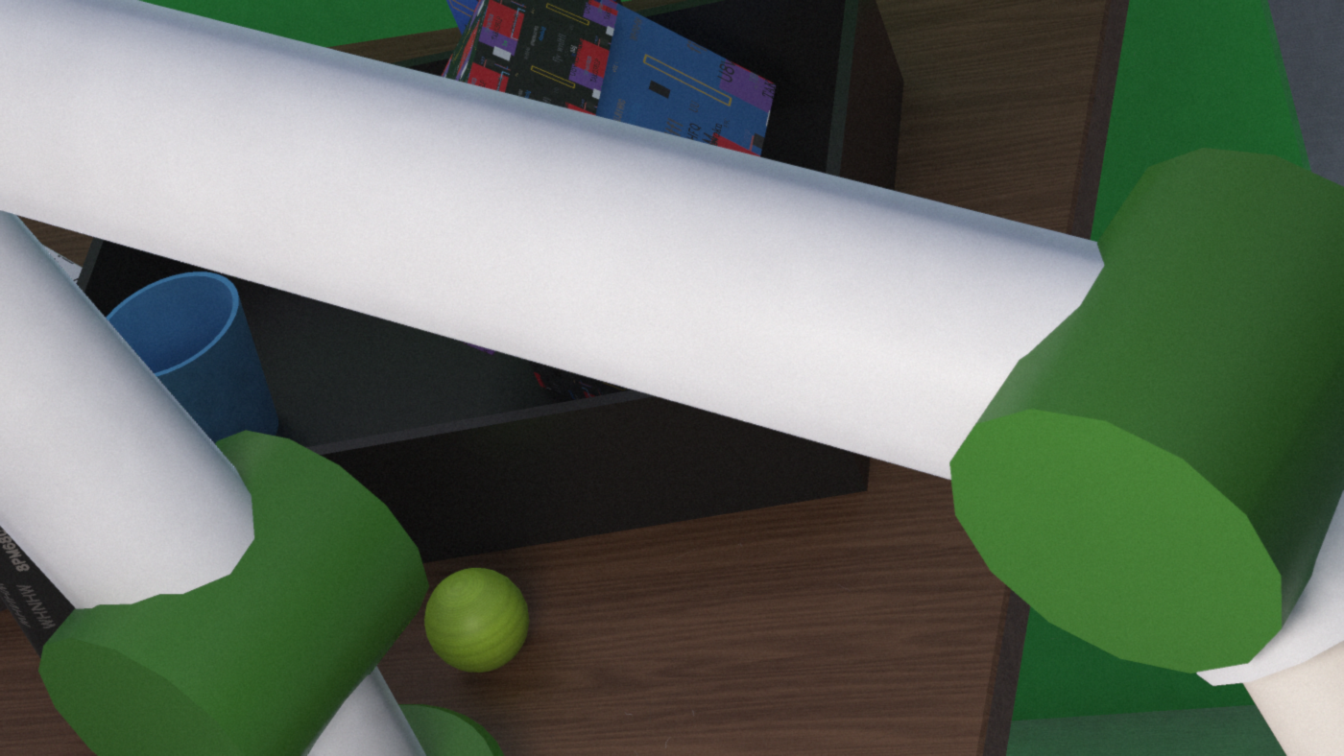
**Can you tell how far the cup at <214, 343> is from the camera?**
Its depth is about 154 cm.

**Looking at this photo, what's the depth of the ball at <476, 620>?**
That's 140 cm.

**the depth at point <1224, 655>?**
Looks like 93 cm.

